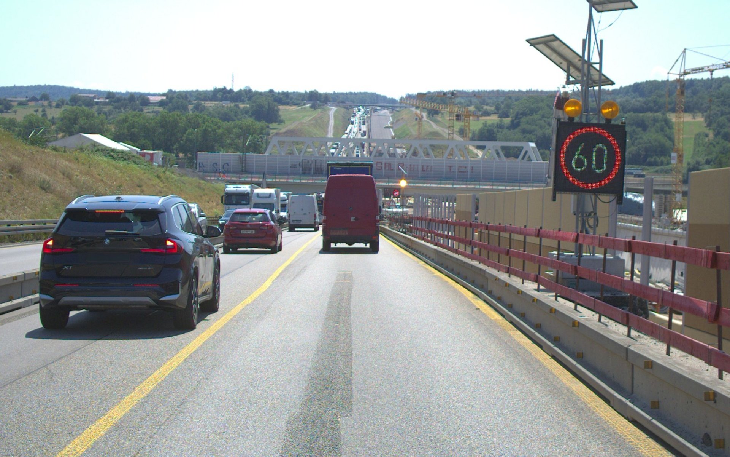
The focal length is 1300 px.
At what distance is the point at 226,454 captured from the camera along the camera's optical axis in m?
7.94

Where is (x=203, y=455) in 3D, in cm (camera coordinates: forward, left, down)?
(792, 96, 140)

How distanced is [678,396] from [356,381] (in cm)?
352

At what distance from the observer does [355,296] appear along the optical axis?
2165cm

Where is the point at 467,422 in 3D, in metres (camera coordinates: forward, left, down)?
(9.19, -0.74, 1.39)

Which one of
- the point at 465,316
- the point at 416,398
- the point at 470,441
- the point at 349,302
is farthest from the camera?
the point at 349,302

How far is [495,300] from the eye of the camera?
21.0 meters

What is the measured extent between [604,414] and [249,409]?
2.65 m

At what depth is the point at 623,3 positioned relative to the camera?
2619 cm

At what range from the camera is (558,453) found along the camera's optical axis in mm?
8101

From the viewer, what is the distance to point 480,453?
26.7ft

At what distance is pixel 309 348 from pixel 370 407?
410cm

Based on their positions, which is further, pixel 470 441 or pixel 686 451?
pixel 470 441

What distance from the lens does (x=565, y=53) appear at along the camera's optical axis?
26.8 meters

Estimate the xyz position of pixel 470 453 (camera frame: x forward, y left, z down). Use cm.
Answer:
(813, -67, 142)

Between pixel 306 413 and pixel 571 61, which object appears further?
pixel 571 61

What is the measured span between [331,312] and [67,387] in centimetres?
786

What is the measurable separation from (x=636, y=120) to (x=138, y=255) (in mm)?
13493

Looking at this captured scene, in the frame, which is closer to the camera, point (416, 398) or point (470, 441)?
point (470, 441)

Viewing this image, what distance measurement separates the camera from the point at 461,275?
1103 inches

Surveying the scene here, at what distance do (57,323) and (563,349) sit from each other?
580cm

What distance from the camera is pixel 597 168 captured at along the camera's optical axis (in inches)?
995

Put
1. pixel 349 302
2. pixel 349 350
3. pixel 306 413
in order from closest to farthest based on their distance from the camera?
1. pixel 306 413
2. pixel 349 350
3. pixel 349 302
